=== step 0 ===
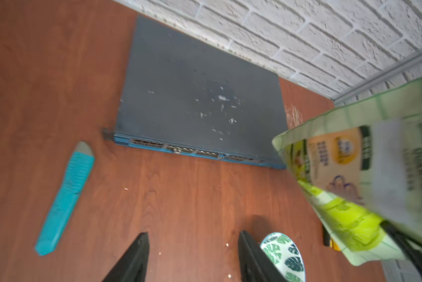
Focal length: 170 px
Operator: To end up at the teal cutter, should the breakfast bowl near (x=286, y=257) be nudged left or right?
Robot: left
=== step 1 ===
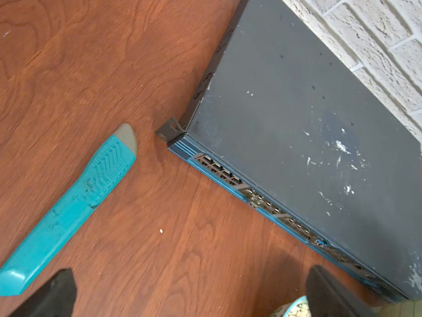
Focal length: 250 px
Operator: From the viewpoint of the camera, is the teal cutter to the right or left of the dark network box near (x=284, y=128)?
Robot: left
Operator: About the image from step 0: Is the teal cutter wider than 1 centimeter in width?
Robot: yes
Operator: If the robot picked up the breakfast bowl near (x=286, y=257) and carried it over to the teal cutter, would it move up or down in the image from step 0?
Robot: up
